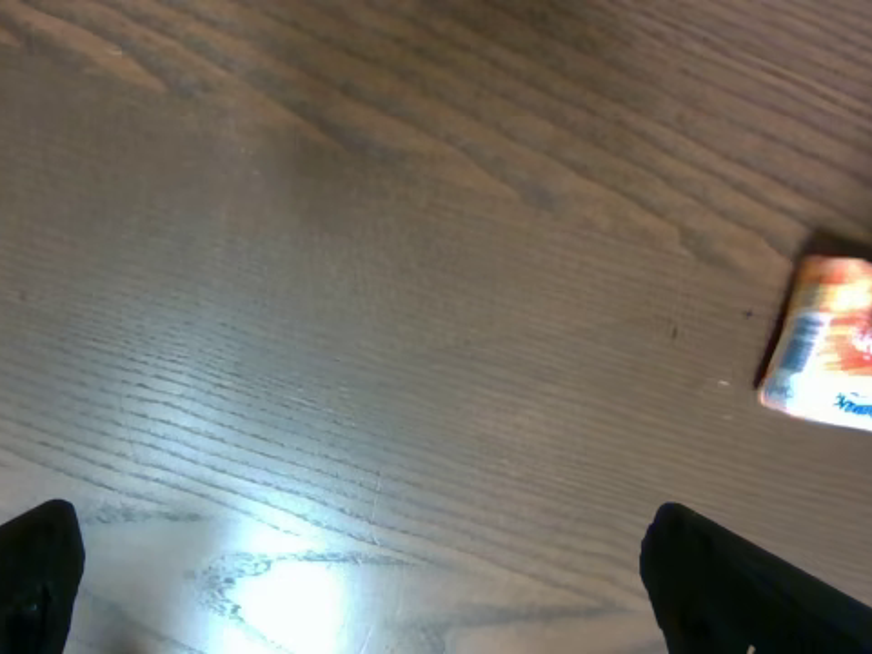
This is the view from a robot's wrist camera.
1. How far ahead of the fingertips is the packet, measured along the gripper's pointing direction, in cm?
16.9cm
2. The packet is on the left or the right of the end effector?
right
